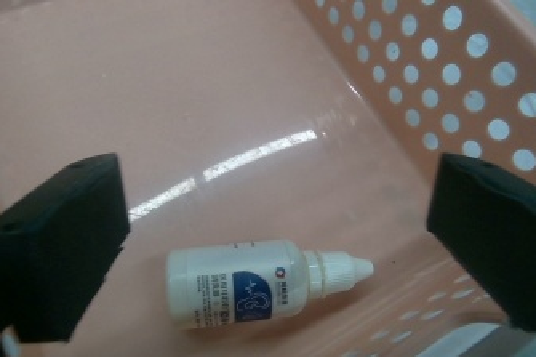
Before I pick it up, is the small white dropper bottle wider than 1 centimetre?
[1] No
[2] Yes
-> [2]
camera to the small white dropper bottle distance pls
[1] 12.8 centimetres
[2] 7.4 centimetres
-> [1]
How long is the small white dropper bottle at its longest point?
[1] 4.0 centimetres
[2] 8.2 centimetres
-> [2]
